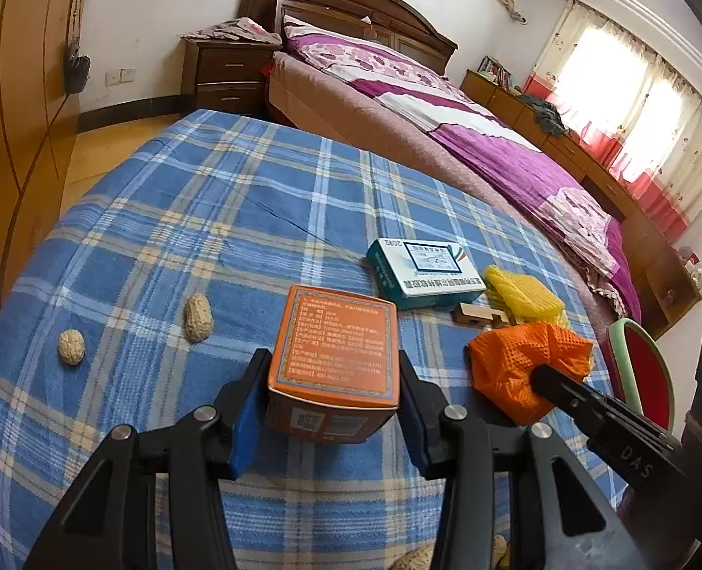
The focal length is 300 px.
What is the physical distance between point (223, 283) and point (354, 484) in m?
0.131

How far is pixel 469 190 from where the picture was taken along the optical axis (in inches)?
30.29

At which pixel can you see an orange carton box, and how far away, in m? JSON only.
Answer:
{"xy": [336, 355], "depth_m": 0.101}

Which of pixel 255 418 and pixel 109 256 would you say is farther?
pixel 109 256

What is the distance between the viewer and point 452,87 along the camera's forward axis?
6.636 ft

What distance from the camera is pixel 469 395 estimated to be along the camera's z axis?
0.176 meters

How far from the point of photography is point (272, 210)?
0.218 metres

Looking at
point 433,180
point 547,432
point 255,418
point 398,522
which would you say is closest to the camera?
point 547,432

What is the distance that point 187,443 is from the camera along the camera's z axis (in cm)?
6.0

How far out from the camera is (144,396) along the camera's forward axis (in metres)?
0.108

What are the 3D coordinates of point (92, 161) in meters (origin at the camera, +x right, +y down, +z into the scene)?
(-1.221, -0.587, 0.920)

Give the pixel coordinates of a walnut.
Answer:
(70, 346)

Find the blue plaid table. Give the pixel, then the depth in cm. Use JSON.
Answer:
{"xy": [193, 202], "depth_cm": 19.5}

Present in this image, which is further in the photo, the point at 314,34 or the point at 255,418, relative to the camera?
the point at 314,34

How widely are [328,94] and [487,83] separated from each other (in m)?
2.631

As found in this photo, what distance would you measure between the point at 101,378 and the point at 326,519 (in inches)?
4.98

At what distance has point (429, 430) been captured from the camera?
0.074 meters

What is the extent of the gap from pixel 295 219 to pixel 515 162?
116.8 cm

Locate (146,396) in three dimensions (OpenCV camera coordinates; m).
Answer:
(-0.095, 0.053, 0.109)

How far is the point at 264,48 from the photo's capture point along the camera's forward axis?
44.22 inches
